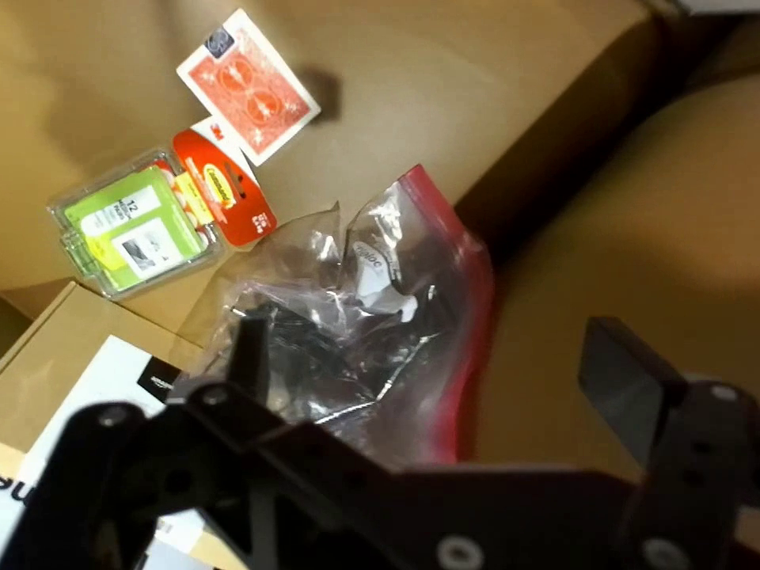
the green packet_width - 11 cm.
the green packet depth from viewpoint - 49 cm.
